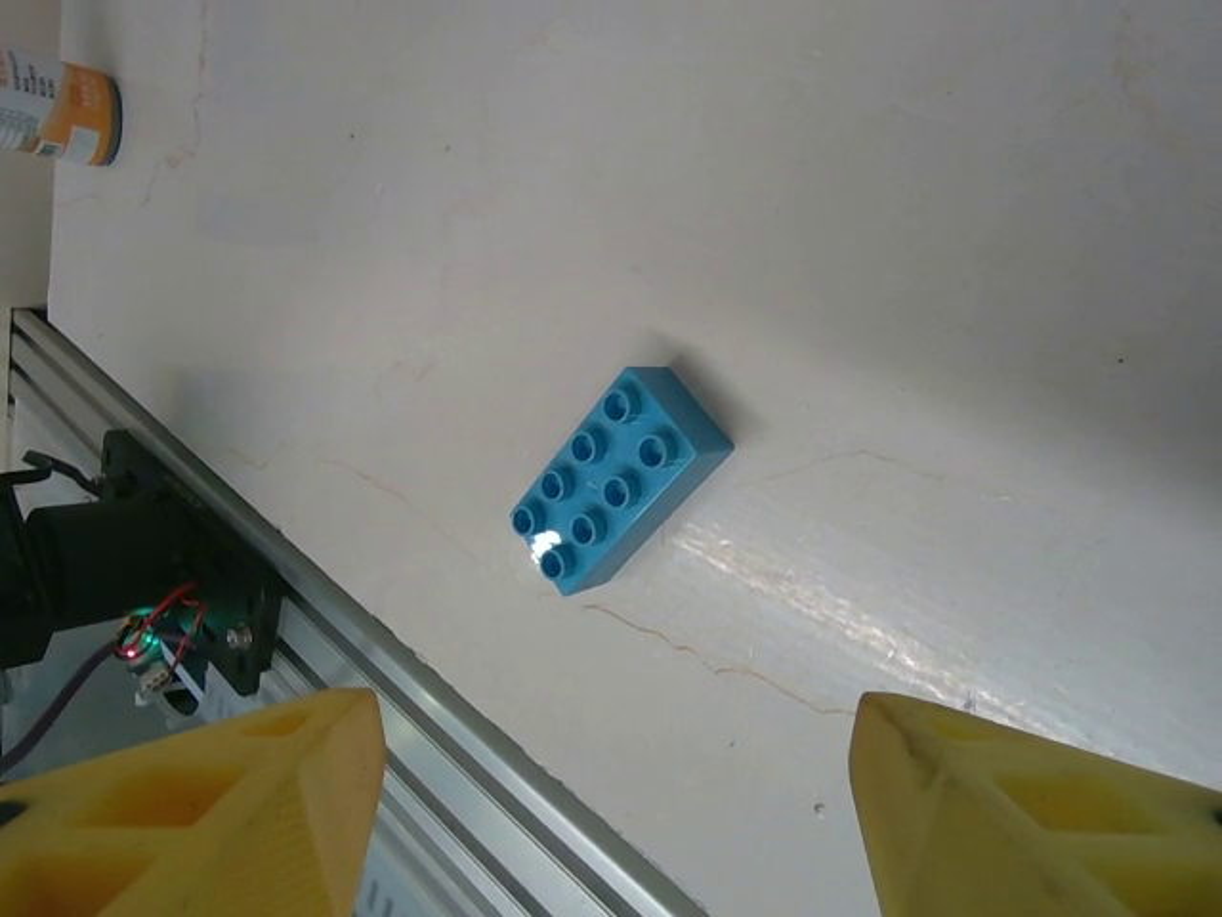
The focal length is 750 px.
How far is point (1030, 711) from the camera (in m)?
0.161
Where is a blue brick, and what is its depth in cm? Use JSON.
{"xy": [621, 480], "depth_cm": 19.6}
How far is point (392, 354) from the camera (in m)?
0.289
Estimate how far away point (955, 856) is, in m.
0.068
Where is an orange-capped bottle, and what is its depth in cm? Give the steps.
Location: (77, 113)
Edges: (47, 155), (67, 62)
Size in the image = √((67 − 47)² + (155 − 62)²) = 95 px
Real size ≈ 5.2 cm
Distance = focal length × real size / size in the image = 750 × 5.2 / 95 = 41.1 cm
